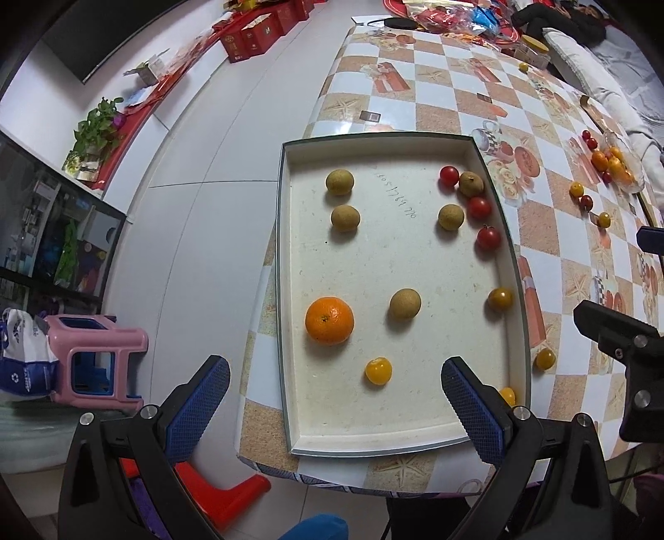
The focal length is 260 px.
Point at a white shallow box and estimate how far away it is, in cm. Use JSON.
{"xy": [337, 413], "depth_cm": 20.6}
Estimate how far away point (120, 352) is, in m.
0.718
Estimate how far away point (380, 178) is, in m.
0.250
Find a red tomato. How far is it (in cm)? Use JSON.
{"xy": [478, 205], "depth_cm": 21.8}
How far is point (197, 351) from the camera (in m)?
0.847
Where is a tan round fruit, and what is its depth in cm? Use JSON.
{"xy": [406, 302], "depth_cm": 20.0}
